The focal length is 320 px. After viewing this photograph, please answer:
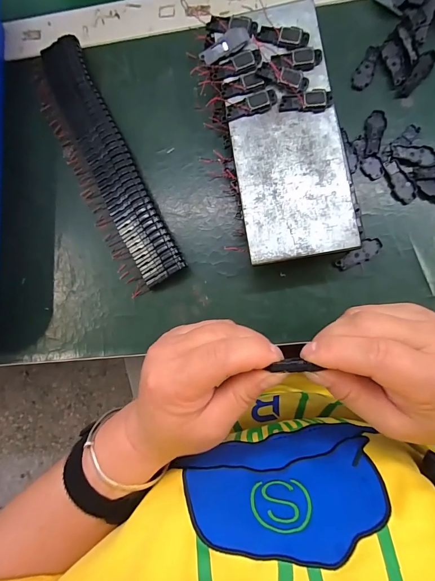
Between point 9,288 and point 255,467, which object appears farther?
point 9,288

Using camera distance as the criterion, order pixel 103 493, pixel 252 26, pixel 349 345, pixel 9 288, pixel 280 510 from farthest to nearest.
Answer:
pixel 9 288
pixel 252 26
pixel 103 493
pixel 280 510
pixel 349 345

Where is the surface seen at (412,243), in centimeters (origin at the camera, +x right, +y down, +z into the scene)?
(16.0, -3.8, 26.6)

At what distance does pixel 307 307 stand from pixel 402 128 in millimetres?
170

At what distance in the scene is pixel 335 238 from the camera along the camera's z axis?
0.235 meters

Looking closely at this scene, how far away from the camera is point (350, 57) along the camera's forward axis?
0.283 meters

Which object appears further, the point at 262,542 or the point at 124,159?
the point at 124,159

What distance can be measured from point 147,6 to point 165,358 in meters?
0.336

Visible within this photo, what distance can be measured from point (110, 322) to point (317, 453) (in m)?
0.193

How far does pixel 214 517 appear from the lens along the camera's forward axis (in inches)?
7.90

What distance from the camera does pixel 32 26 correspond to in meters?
0.319

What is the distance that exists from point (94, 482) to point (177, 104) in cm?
31.7

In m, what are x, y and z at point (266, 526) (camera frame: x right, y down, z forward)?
(0.029, 0.142, 0.195)

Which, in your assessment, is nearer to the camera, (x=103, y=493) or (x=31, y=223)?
(x=103, y=493)

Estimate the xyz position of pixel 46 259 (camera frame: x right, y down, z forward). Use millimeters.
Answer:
(-158, -28, 300)

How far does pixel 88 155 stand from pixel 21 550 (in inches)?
12.37

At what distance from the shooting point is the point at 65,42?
301mm

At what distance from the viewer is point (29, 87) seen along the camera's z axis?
1.033 ft

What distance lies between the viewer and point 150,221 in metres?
0.279

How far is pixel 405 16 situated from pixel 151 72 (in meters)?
0.226

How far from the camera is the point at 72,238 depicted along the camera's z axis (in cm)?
29.7

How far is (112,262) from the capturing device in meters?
0.290

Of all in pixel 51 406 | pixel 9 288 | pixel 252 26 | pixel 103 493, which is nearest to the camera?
pixel 103 493
